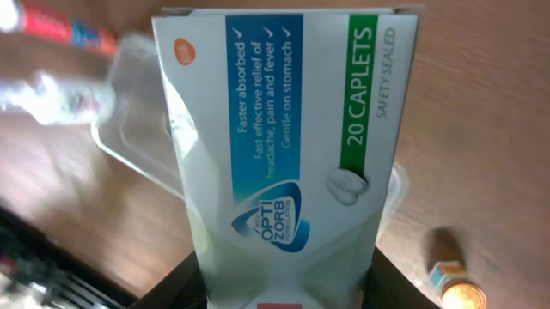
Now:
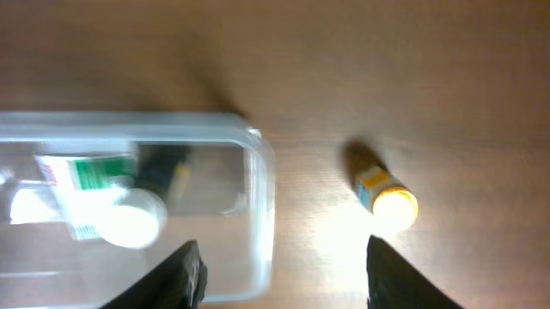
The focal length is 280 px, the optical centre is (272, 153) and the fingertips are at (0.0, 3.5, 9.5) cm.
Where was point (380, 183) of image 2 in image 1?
[457, 274]
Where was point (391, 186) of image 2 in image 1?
[465, 282]
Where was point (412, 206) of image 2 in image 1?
[477, 306]
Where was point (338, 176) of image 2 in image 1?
[419, 253]
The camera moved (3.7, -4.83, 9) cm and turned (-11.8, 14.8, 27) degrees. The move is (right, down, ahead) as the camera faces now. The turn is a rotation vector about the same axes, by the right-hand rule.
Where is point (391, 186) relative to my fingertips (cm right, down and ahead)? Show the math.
In image 1: (465, 282)
Lens distortion: small
With the camera's turn undone = (465, 282) rotated by (11.8, -14.8, -27) degrees = (387, 139)
Shift in y = 139 - 186 = -47 px
Pixels from centre = 139 - 153 = -14 px
Depth = (focal length · move down - pixels from centre · move ahead) / shift = (280 · (-4.83) - (-14) · 9) / (-47) = (-1352.4 - (-126)) / (-47) = -1226.4 / (-47) = 26.1 cm
Right of the camera = (x - centre x) · depth / focal length = (391 - 272) · 26.1 / 280 = 11.1 cm
Down from the camera = (y - centre y) · depth / focal length = (186 - 153) · 26.1 / 280 = 3.1 cm
Offset = (right, down, depth) - fingertips = (11.1, 3.1, 26.1) - (0.0, 3.5, 9.5) = (11.1, -0.4, 16.6) cm
If I closed now, would that point be between the fingertips? no
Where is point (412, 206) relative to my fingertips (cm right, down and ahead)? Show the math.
In image 1: (477, 306)
Lens distortion: small
With the camera's turn undone = (477, 306) rotated by (11.8, -14.8, -27) degrees = (401, 152)
Shift in y = 152 - 206 = -54 px
Pixels from centre = 152 - 153 = -1 px
Depth = (focal length · move down - pixels from centre · move ahead) / shift = (280 · (-4.83) - (-1) · 9) / (-54) = (-1352.4 - (-9)) / (-54) = -1343.4 / (-54) = 24.9 cm
Right of the camera ≈ 12.7 cm
Down from the camera ≈ 4.7 cm
Offset = (right, down, depth) - fingertips = (12.7, 4.7, 24.9) - (0.0, 3.5, 9.5) = (12.7, 1.2, 15.4) cm
If I closed now, would that point be between the fingertips? no
